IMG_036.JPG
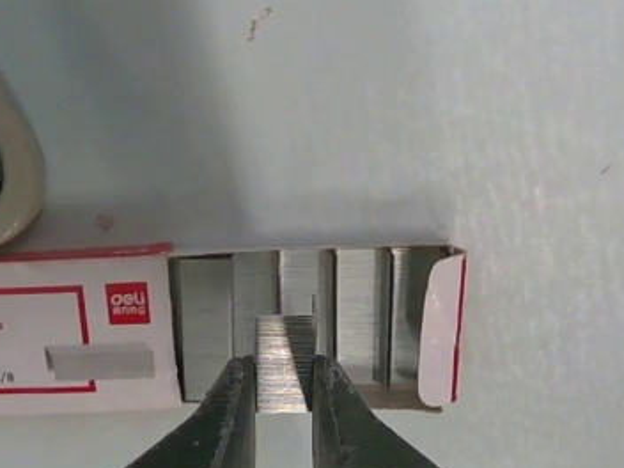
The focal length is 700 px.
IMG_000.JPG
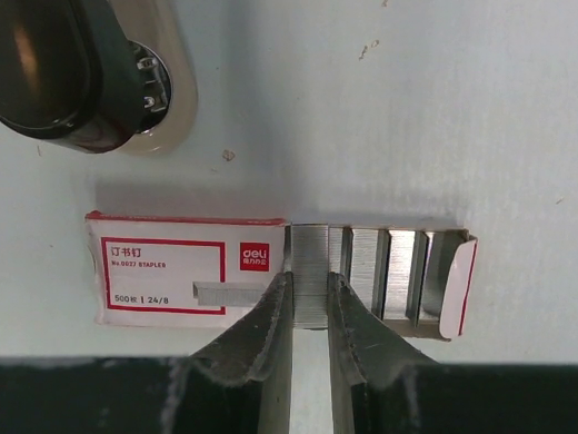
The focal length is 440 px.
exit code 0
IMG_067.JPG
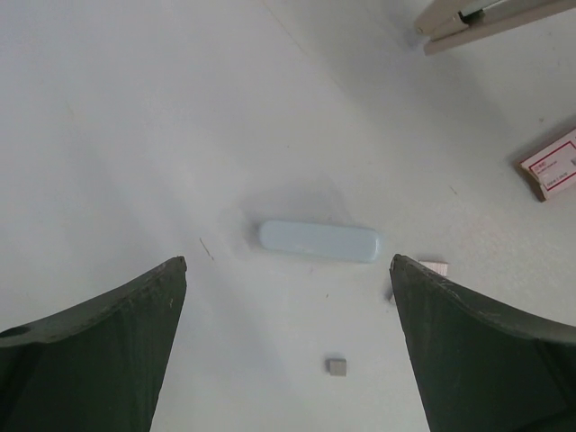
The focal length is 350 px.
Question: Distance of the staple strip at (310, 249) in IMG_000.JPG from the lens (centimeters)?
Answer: approx. 15.2 cm

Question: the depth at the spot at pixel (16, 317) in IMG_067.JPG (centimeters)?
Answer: approx. 35.3 cm

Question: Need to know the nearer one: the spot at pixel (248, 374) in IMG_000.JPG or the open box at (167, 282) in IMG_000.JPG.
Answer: the spot at pixel (248, 374) in IMG_000.JPG

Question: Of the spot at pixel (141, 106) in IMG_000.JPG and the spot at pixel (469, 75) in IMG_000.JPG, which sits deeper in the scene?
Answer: the spot at pixel (469, 75) in IMG_000.JPG

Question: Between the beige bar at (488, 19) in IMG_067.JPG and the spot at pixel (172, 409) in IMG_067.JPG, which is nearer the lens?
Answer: the beige bar at (488, 19) in IMG_067.JPG

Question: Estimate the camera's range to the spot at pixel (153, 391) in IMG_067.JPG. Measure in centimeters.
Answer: approx. 11.0 cm

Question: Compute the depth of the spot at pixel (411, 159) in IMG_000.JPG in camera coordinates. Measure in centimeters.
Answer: approx. 14.6 cm

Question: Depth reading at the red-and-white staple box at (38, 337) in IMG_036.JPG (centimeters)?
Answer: approx. 15.9 cm

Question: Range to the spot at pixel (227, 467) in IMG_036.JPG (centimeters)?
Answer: approx. 8.6 cm

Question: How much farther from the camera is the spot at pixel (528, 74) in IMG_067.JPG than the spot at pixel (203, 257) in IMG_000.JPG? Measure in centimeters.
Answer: 18.4 cm

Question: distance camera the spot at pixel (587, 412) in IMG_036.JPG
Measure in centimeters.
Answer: approx. 17.6 cm

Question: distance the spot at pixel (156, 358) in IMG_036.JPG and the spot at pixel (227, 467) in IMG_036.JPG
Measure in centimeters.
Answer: approx. 7.8 cm

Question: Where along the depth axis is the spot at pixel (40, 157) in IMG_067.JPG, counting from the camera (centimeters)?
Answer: approx. 37.2 cm

